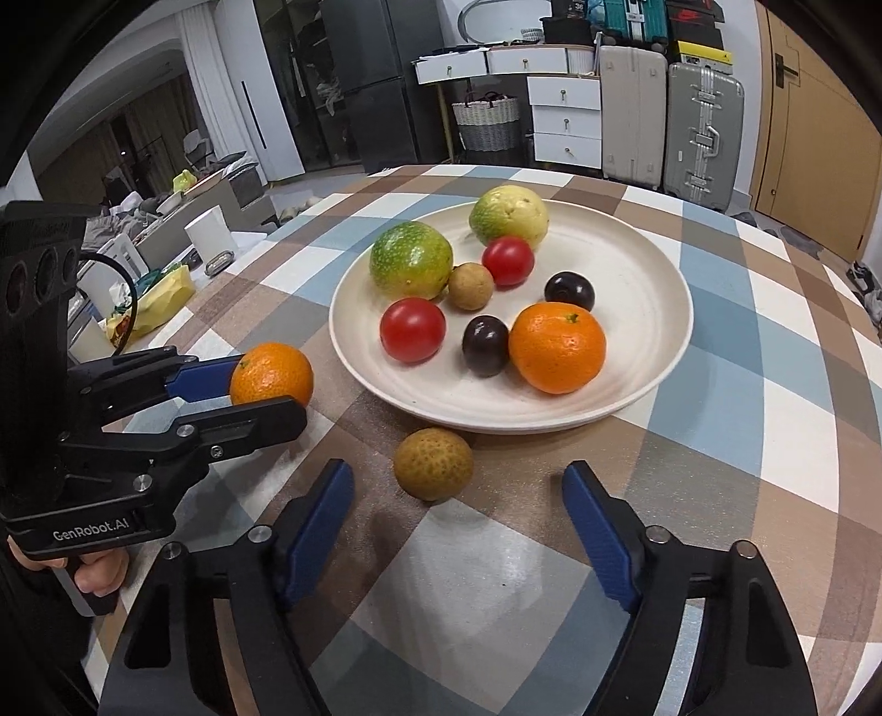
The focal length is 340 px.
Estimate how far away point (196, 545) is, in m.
0.126
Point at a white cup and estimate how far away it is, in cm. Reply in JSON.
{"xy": [210, 232], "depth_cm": 55.5}
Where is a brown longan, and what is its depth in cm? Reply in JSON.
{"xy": [470, 287], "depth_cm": 18.2}
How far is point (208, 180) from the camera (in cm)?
90.3
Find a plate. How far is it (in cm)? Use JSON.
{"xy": [645, 265], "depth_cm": 18.7}
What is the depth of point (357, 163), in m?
2.726
